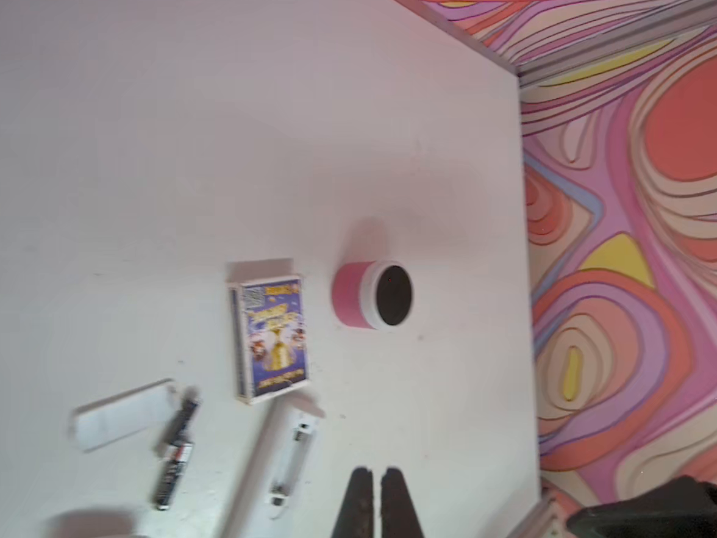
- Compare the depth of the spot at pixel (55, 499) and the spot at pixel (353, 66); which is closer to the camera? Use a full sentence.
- In the comparison between the spot at pixel (55, 499) and the spot at pixel (353, 66), the closer to the camera is the spot at pixel (55, 499).
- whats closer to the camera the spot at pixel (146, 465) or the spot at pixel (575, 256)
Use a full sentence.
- Of the spot at pixel (146, 465) and the spot at pixel (575, 256), the camera is closer to the spot at pixel (146, 465).
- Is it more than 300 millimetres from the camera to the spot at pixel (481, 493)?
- Yes.
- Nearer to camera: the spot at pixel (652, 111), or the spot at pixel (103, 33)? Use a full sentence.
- Between the spot at pixel (652, 111) and the spot at pixel (103, 33), the one closer to the camera is the spot at pixel (103, 33).
